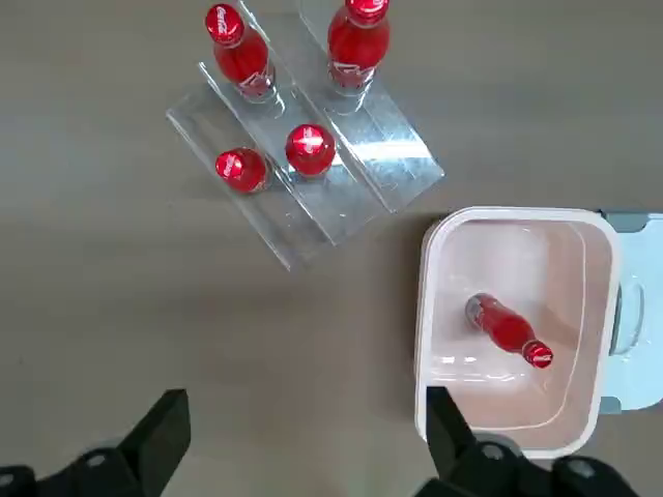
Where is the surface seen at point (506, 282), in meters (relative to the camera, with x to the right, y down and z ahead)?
(0.270, 0.050, 0.622)

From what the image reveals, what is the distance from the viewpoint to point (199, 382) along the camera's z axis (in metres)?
0.647

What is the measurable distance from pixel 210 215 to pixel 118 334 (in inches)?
9.63

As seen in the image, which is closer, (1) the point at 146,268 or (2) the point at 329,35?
(2) the point at 329,35

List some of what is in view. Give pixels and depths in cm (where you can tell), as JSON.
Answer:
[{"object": "pink basket", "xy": [432, 312]}, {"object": "Coca-Cola bottle", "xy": [507, 329], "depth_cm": 51.6}]

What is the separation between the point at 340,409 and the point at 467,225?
360 millimetres

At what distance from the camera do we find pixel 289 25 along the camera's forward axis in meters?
0.556

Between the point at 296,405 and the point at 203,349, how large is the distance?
0.580 ft

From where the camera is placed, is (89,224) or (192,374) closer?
(89,224)

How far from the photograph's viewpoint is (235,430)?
66.2cm

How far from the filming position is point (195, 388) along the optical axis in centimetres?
64.9

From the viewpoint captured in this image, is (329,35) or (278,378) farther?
(278,378)

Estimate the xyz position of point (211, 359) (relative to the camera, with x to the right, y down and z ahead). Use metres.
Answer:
(-0.194, 0.176, 0.641)

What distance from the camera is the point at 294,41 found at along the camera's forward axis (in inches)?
21.98

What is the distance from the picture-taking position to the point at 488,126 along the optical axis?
0.584 m

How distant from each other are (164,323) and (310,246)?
10.29 inches

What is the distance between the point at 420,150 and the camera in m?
0.459

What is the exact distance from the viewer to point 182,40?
1.839 ft
